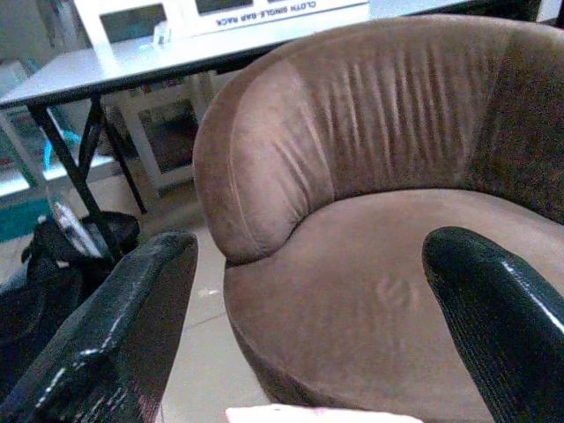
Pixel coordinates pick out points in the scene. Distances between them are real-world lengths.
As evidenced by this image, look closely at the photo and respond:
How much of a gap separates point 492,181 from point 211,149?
610 mm

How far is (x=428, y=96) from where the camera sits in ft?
2.57

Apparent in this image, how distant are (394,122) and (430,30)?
0.688ft

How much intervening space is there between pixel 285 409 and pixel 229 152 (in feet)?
1.41

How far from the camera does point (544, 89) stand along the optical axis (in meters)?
0.68

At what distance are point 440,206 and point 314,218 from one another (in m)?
0.27

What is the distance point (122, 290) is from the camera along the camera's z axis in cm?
6.7

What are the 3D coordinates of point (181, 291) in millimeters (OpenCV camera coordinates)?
(-26, 19, 89)

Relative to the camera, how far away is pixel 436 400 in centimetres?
48.4

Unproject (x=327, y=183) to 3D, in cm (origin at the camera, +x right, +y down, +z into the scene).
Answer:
(9.7, -6.7, 83.4)

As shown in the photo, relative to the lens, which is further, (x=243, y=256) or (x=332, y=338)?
(x=243, y=256)

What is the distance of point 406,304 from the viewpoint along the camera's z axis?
0.56 m

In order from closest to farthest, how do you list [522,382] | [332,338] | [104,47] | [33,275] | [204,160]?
[522,382] → [332,338] → [204,160] → [33,275] → [104,47]

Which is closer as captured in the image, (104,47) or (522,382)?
(522,382)

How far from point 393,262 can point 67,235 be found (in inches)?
39.77

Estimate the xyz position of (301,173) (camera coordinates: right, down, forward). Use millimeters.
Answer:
(35, -85, 778)

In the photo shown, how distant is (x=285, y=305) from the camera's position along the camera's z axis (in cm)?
62.0

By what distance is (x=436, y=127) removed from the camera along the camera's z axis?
794 millimetres

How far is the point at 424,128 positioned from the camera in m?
0.80

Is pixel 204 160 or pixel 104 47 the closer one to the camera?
pixel 204 160

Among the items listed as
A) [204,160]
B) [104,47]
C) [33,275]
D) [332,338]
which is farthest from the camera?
[104,47]

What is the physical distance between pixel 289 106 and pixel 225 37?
421 mm

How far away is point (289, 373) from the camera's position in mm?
552
